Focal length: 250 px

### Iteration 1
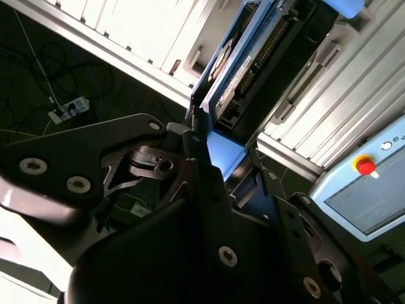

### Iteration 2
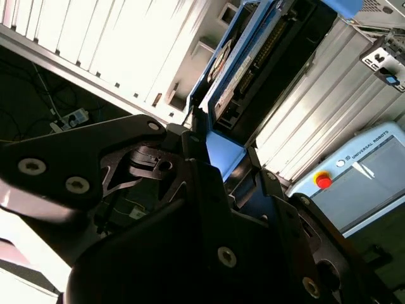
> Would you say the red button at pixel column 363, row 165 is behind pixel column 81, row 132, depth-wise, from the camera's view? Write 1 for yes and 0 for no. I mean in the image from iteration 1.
1
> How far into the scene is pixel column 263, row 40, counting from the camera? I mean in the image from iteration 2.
122 millimetres
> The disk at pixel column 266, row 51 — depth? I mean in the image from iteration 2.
122 millimetres
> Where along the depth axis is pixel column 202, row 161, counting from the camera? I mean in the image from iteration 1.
97 millimetres
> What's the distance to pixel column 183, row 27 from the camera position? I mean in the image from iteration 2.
432 millimetres
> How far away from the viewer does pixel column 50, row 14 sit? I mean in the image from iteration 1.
387 millimetres
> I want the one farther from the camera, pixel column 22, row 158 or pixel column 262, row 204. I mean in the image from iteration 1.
pixel column 262, row 204
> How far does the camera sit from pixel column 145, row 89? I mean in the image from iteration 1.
1283 millimetres
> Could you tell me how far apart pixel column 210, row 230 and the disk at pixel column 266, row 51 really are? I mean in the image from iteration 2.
93 millimetres
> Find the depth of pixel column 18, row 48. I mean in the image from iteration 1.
1194 millimetres
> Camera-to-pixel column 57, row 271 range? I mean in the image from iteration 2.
61 millimetres
